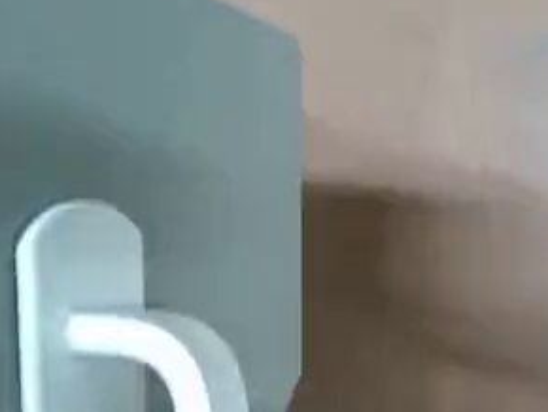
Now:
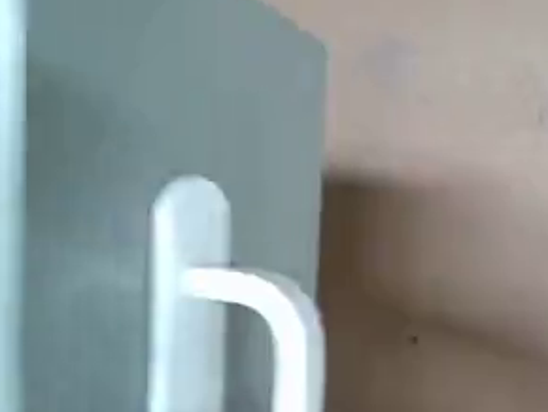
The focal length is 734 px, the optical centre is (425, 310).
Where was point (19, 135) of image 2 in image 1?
moved
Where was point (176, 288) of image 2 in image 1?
moved
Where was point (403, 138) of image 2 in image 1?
out of view
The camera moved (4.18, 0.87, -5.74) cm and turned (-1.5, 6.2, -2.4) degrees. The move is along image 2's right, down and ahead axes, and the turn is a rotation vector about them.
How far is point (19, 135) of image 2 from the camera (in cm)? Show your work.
In image 1: it moved, so can't triangulate
Depth: about 12.4 cm
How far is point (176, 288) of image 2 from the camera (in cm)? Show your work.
In image 1: it moved, so can't triangulate
Depth: about 16.2 cm
